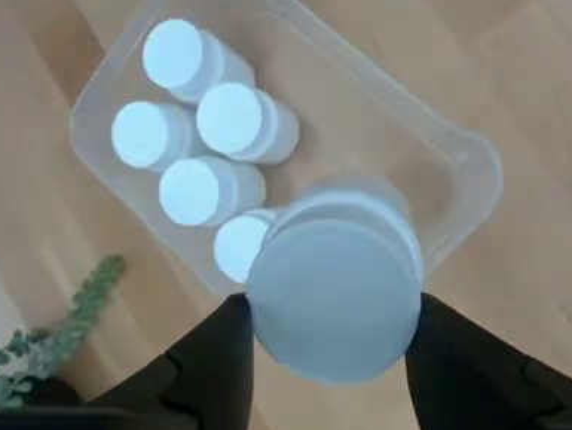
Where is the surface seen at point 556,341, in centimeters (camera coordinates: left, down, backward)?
(-15.3, 7.2, -27.3)

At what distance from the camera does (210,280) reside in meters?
0.33

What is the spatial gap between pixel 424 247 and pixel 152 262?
0.616 ft

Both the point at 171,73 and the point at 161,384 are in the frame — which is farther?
the point at 171,73

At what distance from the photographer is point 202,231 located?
328mm

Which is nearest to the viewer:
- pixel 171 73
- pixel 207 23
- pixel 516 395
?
pixel 516 395

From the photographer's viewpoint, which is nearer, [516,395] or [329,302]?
[516,395]

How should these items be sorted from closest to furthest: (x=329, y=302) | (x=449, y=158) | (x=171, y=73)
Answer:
(x=329, y=302) → (x=171, y=73) → (x=449, y=158)

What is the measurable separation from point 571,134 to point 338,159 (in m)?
0.13

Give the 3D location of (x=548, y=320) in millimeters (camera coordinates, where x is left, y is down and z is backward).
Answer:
(-149, 60, -274)

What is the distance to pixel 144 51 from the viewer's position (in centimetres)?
25.4

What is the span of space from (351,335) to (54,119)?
34.1 cm

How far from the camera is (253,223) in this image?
0.793 ft

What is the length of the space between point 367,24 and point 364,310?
0.804 ft

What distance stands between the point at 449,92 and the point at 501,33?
0.04 metres

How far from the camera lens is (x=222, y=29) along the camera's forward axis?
1.051ft

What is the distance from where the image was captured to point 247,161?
0.29m

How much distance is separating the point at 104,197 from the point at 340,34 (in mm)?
201

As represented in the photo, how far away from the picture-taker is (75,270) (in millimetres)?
362

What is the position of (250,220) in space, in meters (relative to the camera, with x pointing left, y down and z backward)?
(0.018, 0.003, -0.242)

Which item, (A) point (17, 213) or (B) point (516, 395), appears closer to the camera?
(B) point (516, 395)

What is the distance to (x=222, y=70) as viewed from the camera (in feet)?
0.85

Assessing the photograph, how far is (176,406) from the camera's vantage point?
0.06 metres
